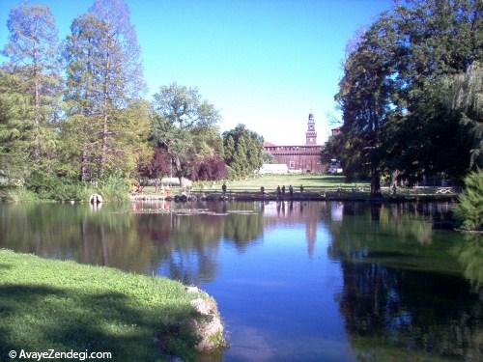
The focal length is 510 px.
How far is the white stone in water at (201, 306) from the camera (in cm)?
831.2
